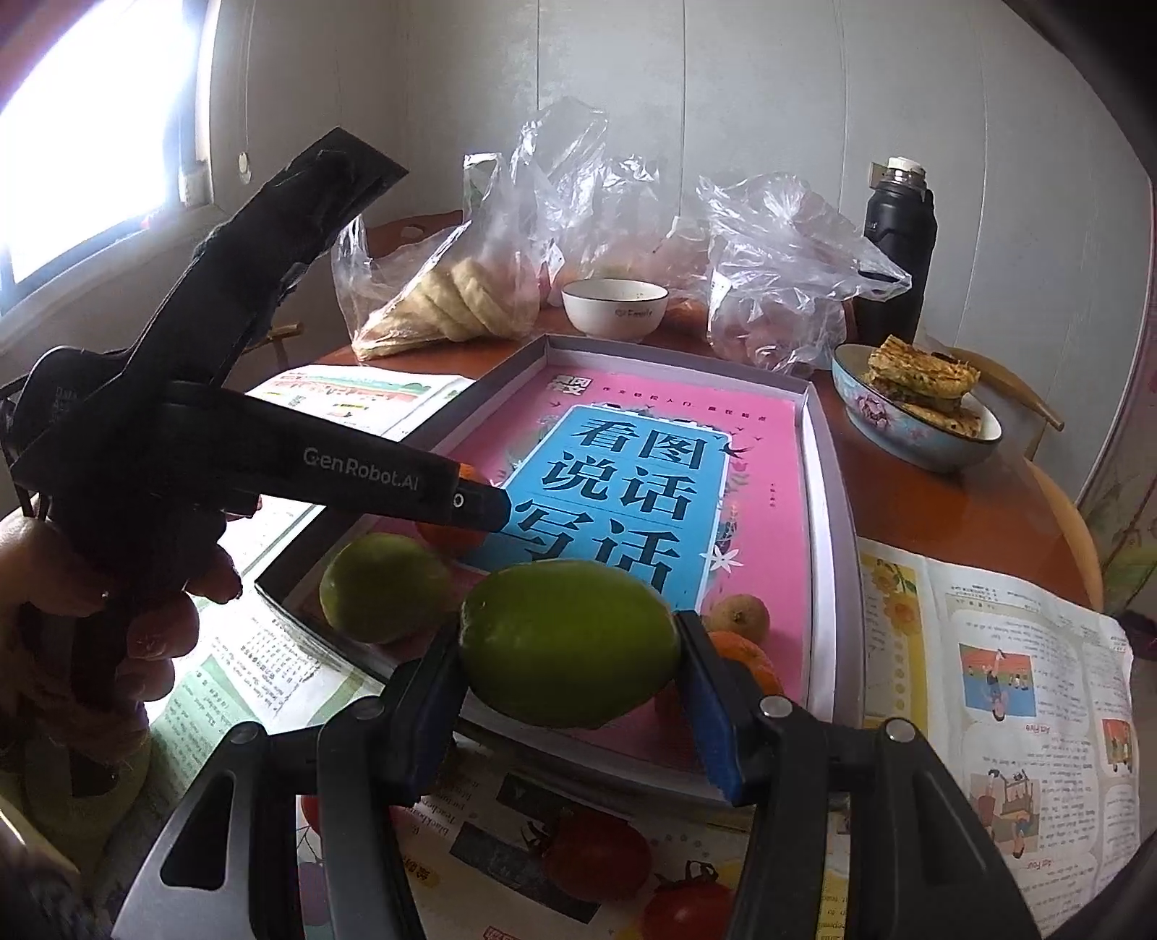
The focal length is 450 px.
Query: Quick check: how far is the larger green fruit at (572,644) from the black flask at (897,246)? Report lengths in inches.
Result: 23.5 inches
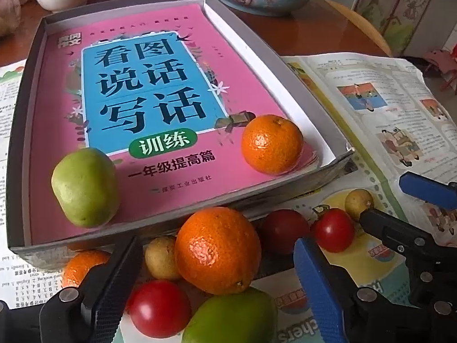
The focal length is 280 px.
Query: Quick check: how far is the red tomato at (160,307) from the orange at (271,143)? Report lengths in inches.
Result: 4.5 inches
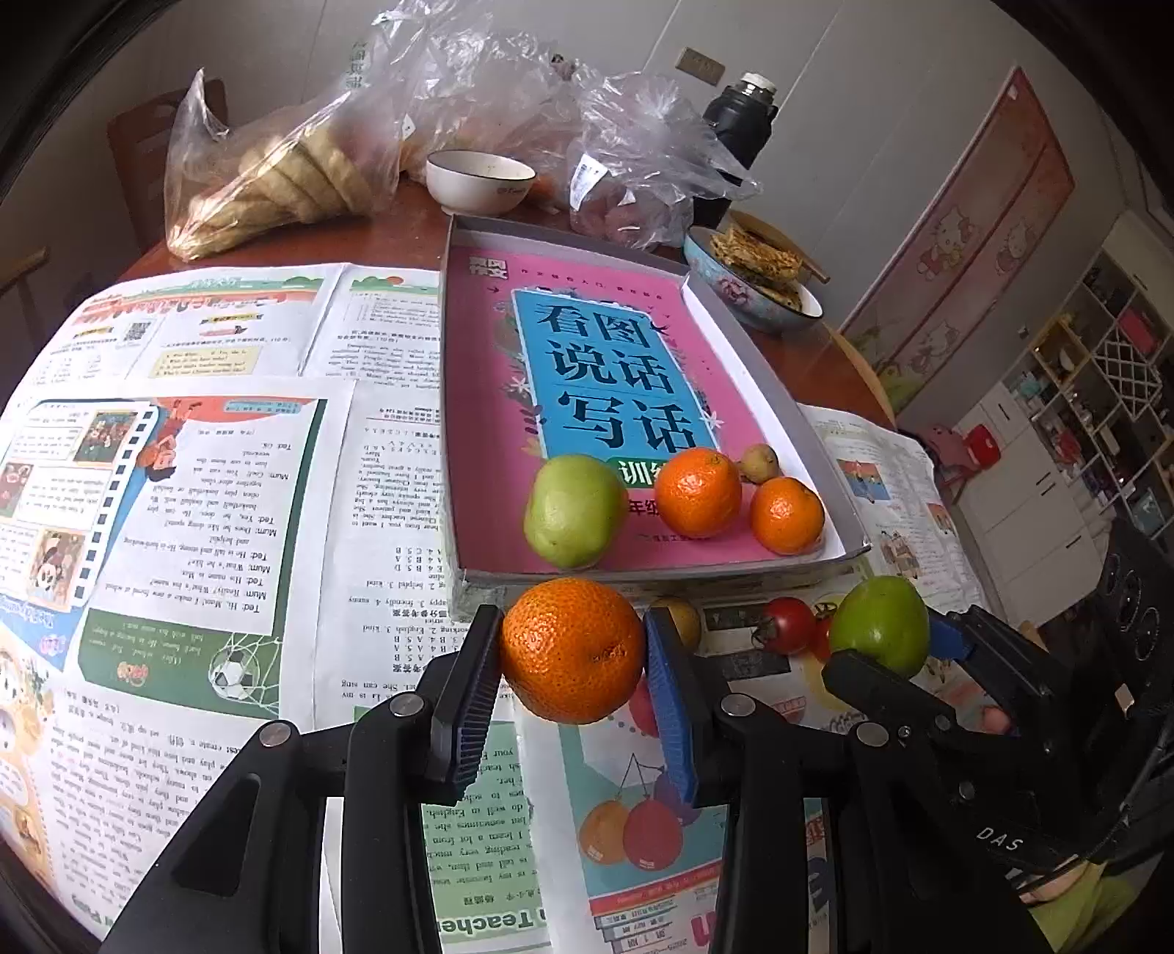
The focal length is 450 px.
Query: Quick check: how far is the grey box tray at (778,412) from the white bowl at (481,180)? Report lengths in inches.
Result: 12.8 inches
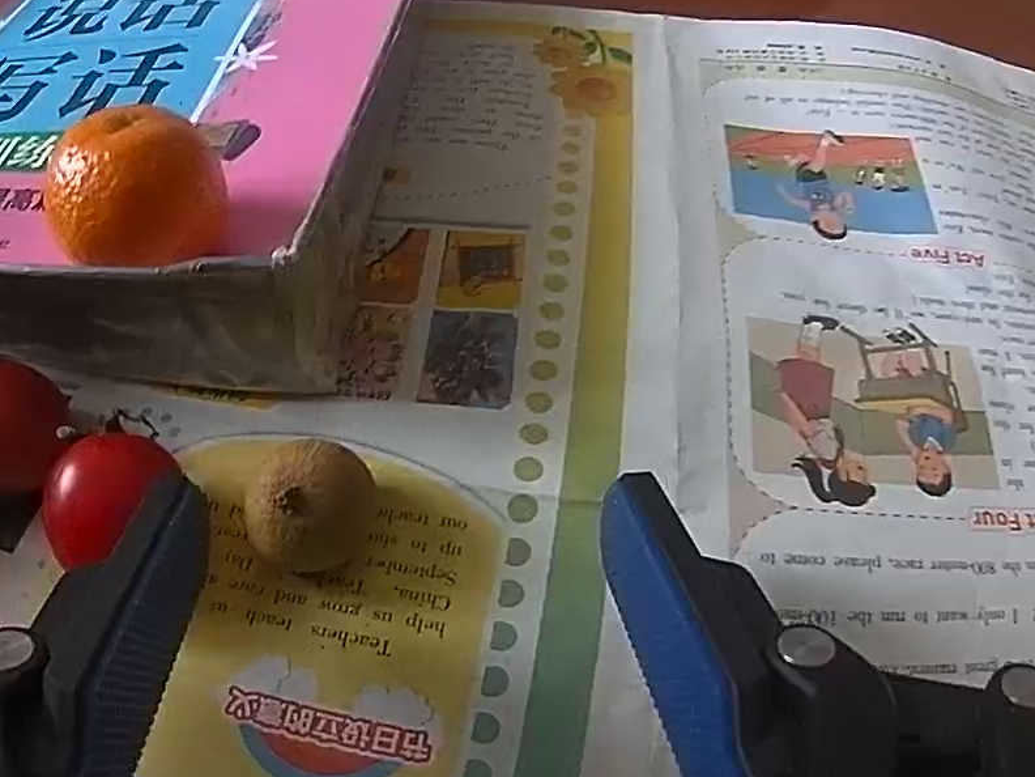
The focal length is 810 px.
Query: Quick check: how far is the tomato at (106,493) from the brown fruit at (309,501)? Report lengths in inches.
Result: 1.4 inches
